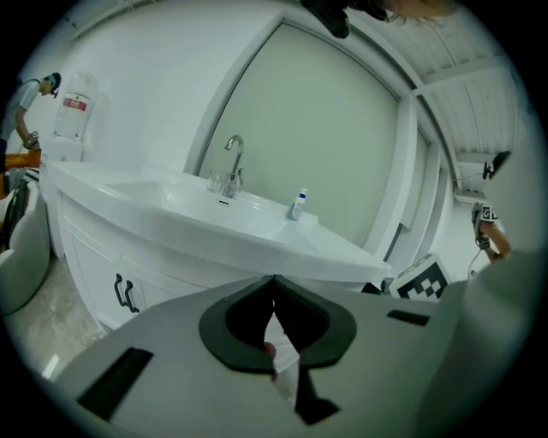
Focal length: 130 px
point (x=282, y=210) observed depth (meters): 0.681
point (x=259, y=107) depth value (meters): 0.686
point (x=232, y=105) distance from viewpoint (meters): 0.651
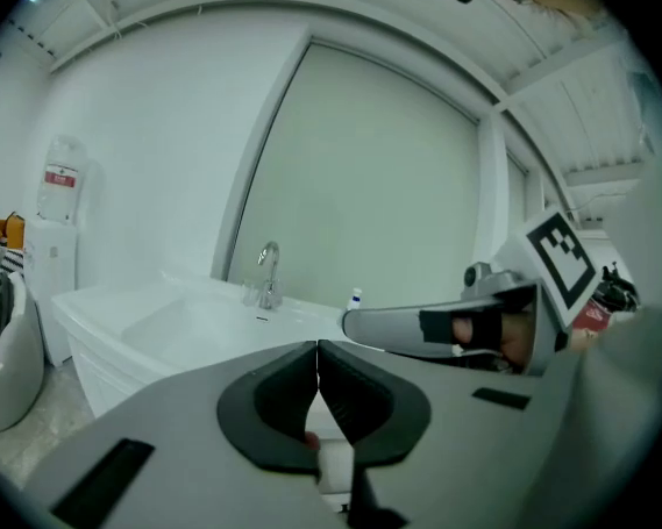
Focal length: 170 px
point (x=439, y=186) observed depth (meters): 1.030
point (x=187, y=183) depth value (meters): 0.576
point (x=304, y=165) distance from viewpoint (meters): 0.829
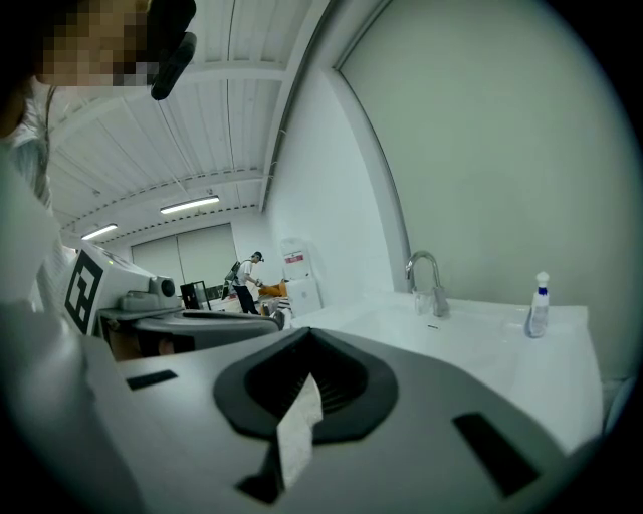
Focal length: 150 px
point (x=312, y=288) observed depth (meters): 1.622
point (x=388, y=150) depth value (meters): 0.724
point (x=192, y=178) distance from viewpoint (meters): 2.049
